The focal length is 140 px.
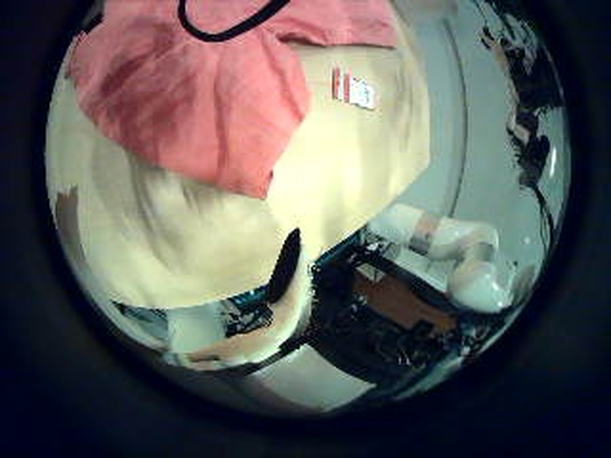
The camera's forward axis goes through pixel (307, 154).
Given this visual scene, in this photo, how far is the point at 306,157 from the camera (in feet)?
0.520

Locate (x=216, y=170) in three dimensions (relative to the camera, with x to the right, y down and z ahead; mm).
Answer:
(-71, 13, 100)

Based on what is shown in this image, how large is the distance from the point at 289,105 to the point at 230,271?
185 millimetres

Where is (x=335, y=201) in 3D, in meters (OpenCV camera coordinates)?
(0.038, 0.064, 0.192)

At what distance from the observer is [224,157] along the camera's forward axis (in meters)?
0.100

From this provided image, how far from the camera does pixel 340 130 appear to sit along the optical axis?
0.182 metres

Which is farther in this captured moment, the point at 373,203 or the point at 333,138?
the point at 373,203

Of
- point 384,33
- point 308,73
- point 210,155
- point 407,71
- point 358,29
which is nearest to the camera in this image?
point 210,155

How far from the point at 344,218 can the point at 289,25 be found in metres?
0.257

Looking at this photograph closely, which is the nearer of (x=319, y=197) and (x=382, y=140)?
(x=319, y=197)

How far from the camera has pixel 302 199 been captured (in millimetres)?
163

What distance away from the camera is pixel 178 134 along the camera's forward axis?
81mm

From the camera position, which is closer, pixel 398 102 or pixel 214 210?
pixel 214 210

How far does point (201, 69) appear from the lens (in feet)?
0.273

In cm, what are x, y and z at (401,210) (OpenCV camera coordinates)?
(21.2, 12.7, 27.6)

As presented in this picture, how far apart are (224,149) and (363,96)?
195mm

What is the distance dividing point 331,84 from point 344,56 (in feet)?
0.184

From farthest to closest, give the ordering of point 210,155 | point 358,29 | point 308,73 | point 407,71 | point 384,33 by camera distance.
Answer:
point 407,71 → point 384,33 → point 358,29 → point 308,73 → point 210,155

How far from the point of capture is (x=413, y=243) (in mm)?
222

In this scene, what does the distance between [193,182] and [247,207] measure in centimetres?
5.4

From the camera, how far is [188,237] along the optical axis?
0.318ft

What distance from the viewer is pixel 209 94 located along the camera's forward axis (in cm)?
8.9

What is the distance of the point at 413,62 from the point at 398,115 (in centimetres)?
24.5
